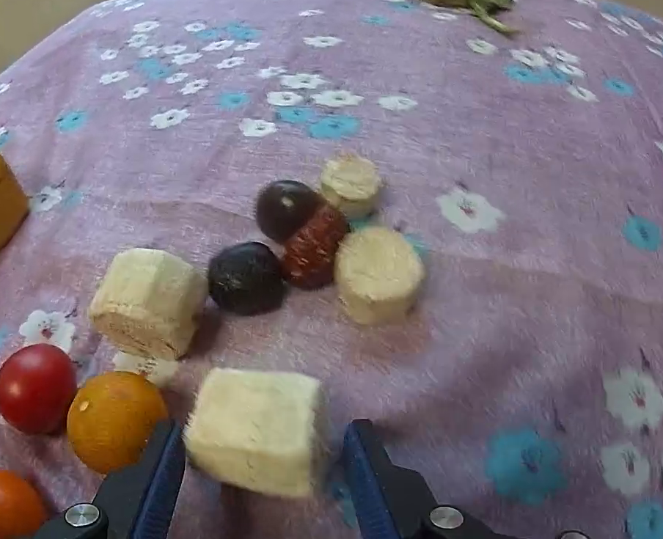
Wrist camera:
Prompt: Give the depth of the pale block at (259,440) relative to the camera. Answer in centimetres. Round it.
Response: 10 cm

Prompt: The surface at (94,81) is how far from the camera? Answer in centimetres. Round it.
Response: 31 cm

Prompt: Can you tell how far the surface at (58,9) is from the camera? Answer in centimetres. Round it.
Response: 111 cm

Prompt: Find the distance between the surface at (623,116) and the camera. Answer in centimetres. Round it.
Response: 23 cm

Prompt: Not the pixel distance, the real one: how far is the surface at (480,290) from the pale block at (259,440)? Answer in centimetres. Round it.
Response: 10 cm

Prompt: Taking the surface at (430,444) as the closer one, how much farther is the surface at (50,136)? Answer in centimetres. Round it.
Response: 14 cm

